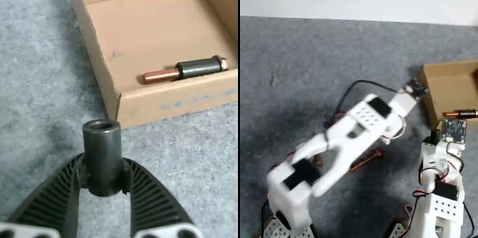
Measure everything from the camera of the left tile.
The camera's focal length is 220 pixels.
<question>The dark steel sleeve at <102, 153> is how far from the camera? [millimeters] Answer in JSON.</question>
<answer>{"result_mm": 105}</answer>
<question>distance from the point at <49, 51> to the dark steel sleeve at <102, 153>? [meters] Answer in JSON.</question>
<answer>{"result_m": 0.135}</answer>
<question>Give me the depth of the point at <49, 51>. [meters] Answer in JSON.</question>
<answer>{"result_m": 0.201}</answer>
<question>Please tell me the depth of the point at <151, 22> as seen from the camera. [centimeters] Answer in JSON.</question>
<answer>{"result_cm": 23.0}</answer>
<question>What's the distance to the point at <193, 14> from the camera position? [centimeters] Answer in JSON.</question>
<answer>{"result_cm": 24.2}</answer>
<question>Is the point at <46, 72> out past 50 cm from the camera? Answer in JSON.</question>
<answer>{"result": false}</answer>
